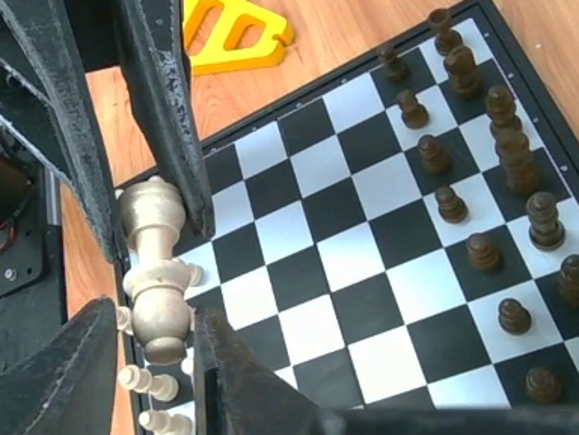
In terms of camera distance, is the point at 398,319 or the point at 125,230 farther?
the point at 398,319

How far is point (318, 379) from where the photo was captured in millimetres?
392

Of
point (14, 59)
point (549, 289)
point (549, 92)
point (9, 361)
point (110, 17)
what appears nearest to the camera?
point (14, 59)

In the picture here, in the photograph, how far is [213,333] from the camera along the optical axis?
4.70 inches

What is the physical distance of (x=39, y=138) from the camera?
0.17 m

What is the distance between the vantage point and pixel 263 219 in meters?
0.45

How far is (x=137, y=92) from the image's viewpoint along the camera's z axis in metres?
0.17

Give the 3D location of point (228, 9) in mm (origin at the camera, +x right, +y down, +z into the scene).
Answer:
(-54, -177, 558)

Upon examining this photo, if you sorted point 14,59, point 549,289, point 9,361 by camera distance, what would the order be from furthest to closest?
1. point 9,361
2. point 549,289
3. point 14,59

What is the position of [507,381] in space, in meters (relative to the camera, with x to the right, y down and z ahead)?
(0.110, 0.085, 0.353)

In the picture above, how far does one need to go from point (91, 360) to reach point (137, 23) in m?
0.08

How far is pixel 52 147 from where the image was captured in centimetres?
17.3

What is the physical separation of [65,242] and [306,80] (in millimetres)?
251

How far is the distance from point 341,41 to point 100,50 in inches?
13.56

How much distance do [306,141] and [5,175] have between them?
0.936 feet

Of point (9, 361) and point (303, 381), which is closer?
point (303, 381)

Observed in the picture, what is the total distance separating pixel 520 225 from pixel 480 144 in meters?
0.06

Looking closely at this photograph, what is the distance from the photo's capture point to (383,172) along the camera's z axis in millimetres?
428

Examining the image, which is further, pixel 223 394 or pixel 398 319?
pixel 398 319

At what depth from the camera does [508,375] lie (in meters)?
0.35

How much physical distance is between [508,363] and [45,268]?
0.38 metres

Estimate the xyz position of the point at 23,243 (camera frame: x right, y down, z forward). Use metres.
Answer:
(-0.245, 0.024, 0.565)

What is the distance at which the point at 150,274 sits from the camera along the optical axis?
13.8 centimetres
